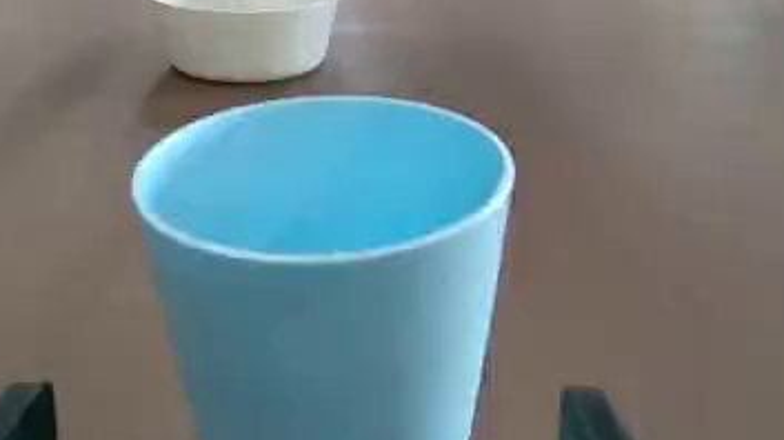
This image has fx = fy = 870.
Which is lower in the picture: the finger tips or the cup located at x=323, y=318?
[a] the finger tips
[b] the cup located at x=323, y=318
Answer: [a] the finger tips
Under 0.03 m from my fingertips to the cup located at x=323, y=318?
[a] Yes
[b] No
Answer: [a] Yes
